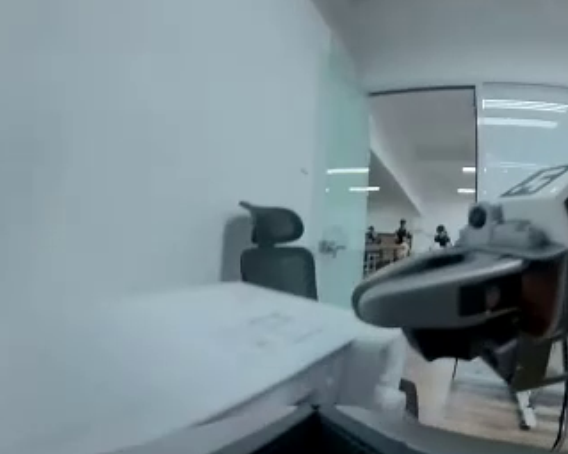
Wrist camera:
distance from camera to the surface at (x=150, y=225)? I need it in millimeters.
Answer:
769 mm from the camera.
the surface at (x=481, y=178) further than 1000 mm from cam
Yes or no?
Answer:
yes
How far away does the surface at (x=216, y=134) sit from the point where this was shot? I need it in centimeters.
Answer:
Its depth is about 97.7 cm.
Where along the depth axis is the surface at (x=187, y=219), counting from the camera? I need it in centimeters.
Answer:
Approximately 87.9 cm.
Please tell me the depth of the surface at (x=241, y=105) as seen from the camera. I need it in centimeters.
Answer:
107.5 cm, roughly.
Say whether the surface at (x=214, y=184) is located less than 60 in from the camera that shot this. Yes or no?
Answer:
yes
